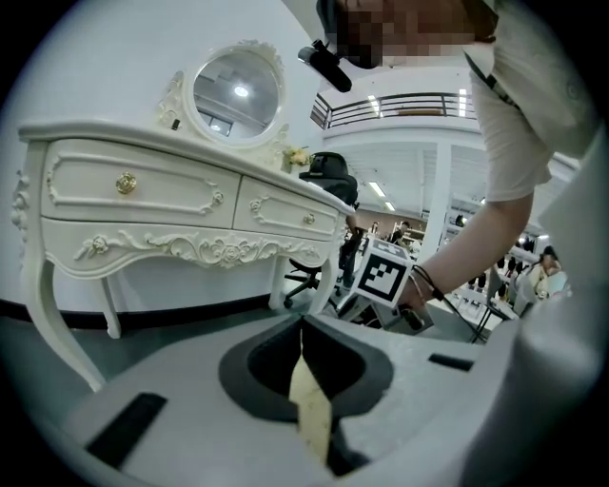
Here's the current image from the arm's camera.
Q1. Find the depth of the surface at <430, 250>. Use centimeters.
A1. 160.4 centimeters

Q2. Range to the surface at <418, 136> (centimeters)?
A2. 160.8 centimeters

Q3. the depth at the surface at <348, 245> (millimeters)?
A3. 1141 millimeters

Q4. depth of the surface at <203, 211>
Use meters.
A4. 0.236 meters

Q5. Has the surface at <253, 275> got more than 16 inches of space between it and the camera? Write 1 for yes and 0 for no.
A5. 1

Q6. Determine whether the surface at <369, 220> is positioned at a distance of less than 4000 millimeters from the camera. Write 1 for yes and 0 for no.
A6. 0

